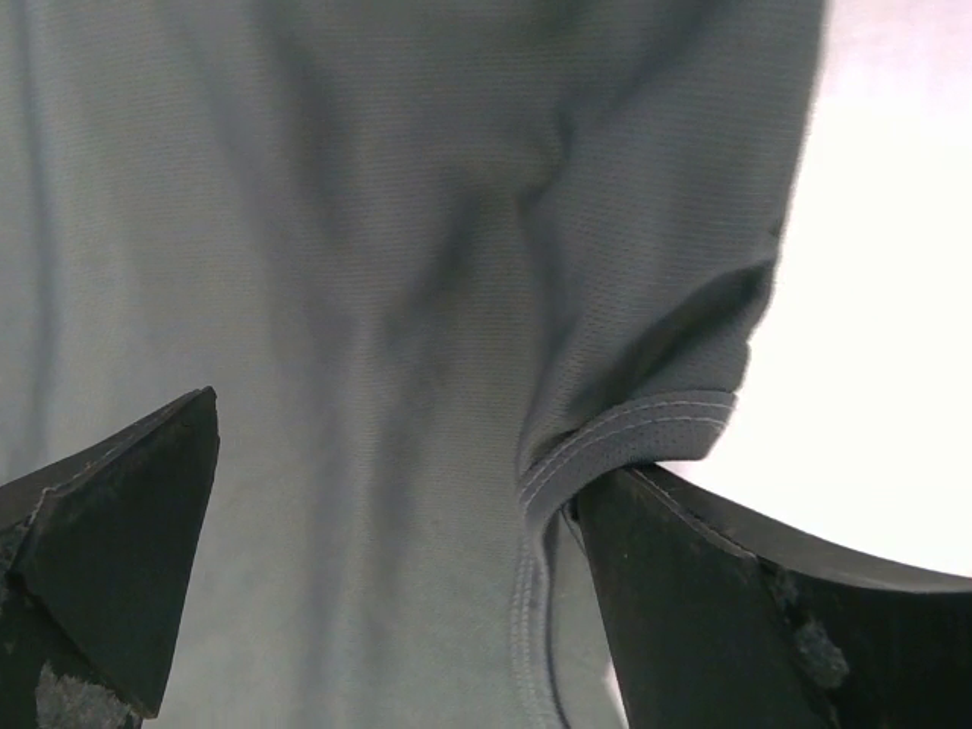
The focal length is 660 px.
What is the separation between the fingertips and the fabric seen at column 400, row 216? Reply in plain English. Around 5.1 cm, I'd say.
